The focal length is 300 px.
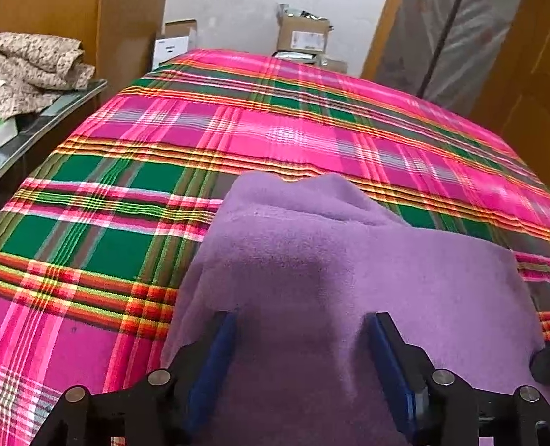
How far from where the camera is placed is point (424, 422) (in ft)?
0.185

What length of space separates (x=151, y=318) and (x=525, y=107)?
1682 millimetres

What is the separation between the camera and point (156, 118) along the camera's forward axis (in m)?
0.290

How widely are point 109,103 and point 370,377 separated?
1.215 ft

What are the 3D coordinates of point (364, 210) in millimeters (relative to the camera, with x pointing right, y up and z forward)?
(58, 9, 190)

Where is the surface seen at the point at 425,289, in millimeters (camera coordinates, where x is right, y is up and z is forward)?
(74, -32, 134)

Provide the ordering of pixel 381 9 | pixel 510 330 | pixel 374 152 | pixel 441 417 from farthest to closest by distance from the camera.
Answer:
pixel 381 9 > pixel 374 152 > pixel 510 330 > pixel 441 417

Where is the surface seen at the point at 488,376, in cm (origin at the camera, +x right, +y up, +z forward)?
(9.9, -7.2, 10.3)

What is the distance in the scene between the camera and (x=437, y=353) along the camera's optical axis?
111 mm

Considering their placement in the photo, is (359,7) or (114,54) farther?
(359,7)

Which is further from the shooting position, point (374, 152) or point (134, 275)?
point (374, 152)

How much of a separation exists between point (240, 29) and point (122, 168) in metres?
1.231

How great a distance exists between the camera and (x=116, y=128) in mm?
265

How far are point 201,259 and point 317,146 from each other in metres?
0.199

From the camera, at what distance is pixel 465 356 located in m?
0.110

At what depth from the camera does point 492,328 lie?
121 millimetres

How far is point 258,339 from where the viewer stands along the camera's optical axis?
0.111 m

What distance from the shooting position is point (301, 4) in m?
1.056

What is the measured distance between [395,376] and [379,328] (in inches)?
0.98

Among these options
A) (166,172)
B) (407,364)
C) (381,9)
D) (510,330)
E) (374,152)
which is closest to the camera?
(407,364)

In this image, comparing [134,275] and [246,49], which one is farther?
[246,49]

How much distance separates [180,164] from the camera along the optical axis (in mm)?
239

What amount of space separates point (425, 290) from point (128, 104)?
1.135 feet
